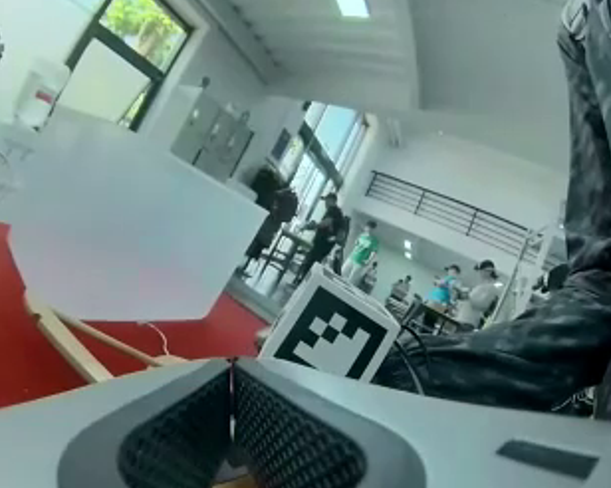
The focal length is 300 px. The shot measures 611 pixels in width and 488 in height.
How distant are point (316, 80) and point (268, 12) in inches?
40.20

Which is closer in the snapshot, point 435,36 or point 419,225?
point 435,36

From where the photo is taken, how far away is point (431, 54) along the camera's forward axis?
238.9 cm

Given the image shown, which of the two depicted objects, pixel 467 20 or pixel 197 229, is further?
pixel 467 20

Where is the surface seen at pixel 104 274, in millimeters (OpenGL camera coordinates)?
(-247, -45, -322)

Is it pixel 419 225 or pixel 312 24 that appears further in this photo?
pixel 419 225

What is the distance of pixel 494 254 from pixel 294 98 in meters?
3.337

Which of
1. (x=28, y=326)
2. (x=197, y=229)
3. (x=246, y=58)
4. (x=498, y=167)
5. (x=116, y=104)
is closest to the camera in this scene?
(x=28, y=326)

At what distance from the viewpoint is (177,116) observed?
8.021ft

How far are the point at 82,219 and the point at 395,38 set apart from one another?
116.92 inches

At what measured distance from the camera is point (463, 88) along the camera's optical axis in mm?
2652

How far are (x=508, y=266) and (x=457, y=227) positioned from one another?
87.5 centimetres

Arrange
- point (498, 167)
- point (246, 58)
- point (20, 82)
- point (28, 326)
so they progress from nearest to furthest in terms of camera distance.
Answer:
point (28, 326) → point (20, 82) → point (246, 58) → point (498, 167)

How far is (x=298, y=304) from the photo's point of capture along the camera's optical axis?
0.176 meters

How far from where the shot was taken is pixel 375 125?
14.734 ft

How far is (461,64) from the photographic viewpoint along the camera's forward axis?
92.21 inches

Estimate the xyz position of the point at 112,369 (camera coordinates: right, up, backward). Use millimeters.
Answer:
(-203, -146, -278)

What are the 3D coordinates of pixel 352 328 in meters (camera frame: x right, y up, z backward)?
(0.028, -0.049, -0.178)

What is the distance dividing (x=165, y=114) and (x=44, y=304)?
2.816 meters

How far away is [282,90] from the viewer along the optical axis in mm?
3573

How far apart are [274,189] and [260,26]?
6.785ft

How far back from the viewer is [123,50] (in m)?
2.213

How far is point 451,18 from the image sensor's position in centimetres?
189.9
